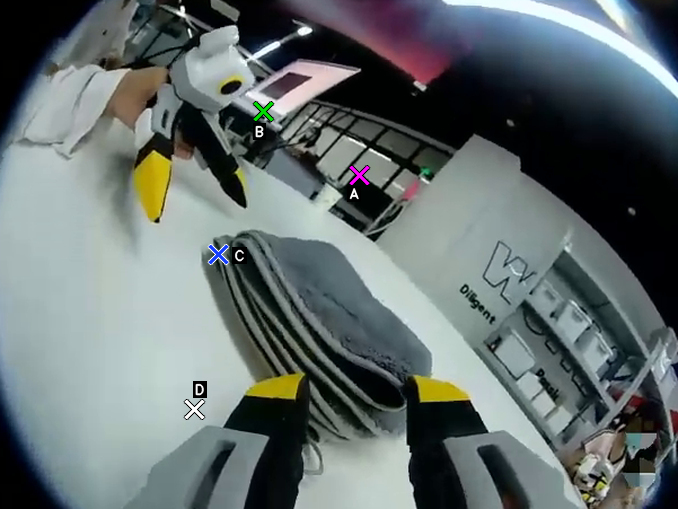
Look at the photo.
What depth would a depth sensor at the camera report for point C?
17.6 centimetres from the camera.
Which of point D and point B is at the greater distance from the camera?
It would be point B.
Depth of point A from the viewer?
I'd say 395.2 centimetres.
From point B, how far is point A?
It's about 362.3 centimetres.
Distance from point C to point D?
It comes to 12.2 centimetres.
